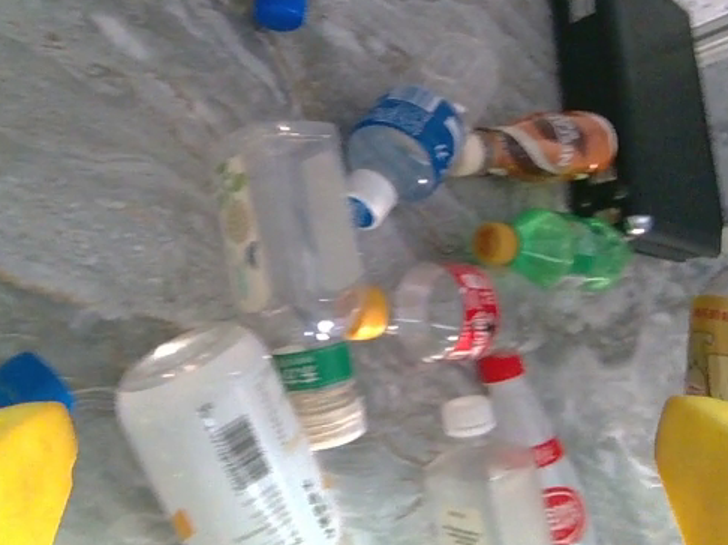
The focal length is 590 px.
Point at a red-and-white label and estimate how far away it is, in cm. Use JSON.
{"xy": [477, 294], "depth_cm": 35.2}
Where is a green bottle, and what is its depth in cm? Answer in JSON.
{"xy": [550, 247], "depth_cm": 42.4}
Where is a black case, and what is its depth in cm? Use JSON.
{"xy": [623, 35], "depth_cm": 55.2}
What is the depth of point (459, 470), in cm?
36.4
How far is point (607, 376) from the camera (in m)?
0.536
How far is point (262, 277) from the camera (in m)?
0.283
